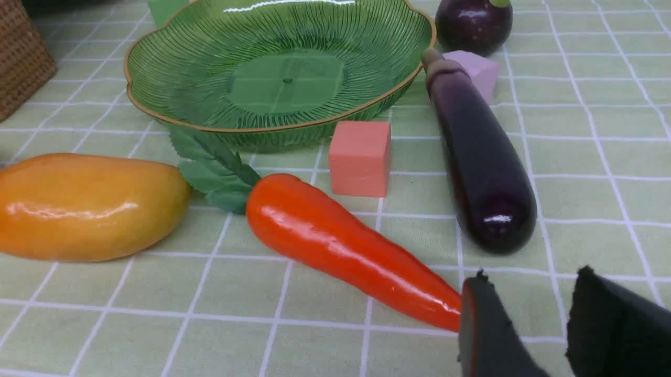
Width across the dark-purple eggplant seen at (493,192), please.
Around 3.8 centimetres across.
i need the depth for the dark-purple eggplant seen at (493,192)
It's 24.8 centimetres away.
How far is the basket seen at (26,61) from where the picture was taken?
Depth: 42.7 centimetres.
